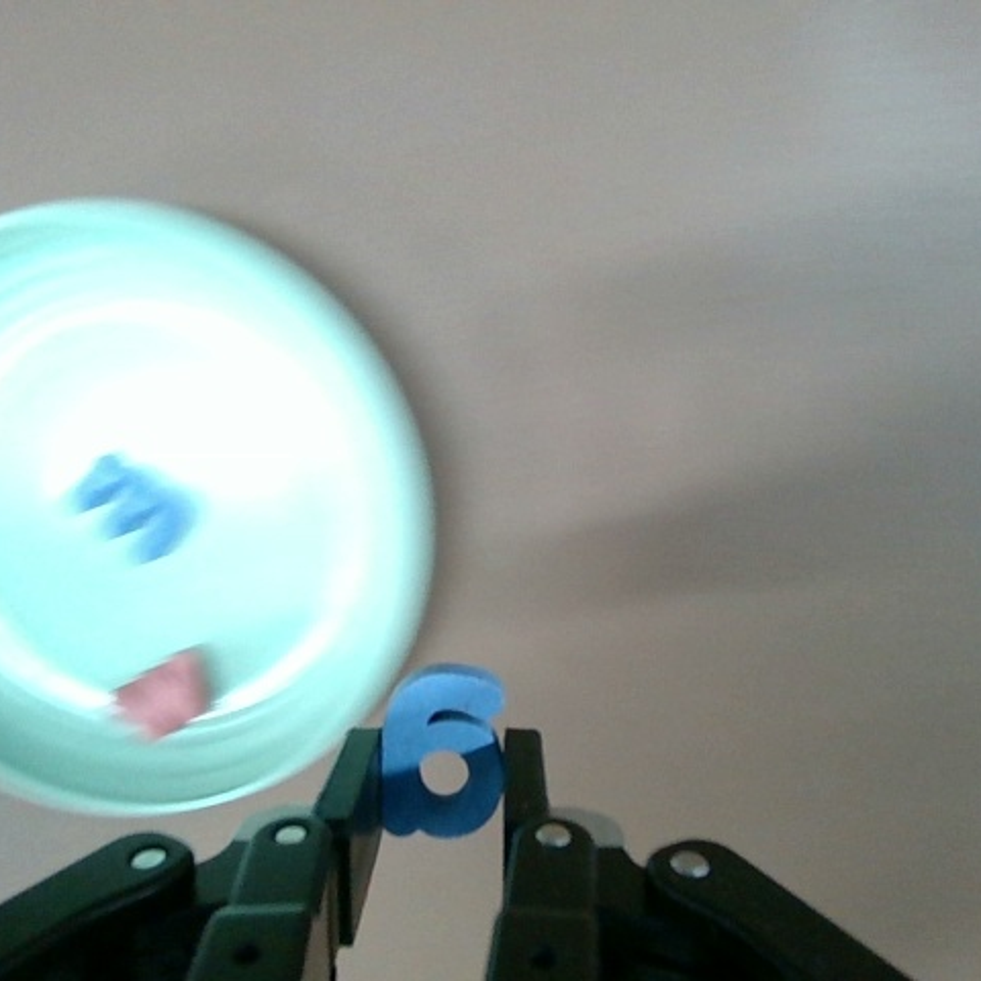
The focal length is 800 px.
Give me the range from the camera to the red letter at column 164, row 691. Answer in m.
0.282 metres.

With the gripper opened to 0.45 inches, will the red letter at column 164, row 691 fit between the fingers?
no

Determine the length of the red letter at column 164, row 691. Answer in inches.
1.4 inches or so.

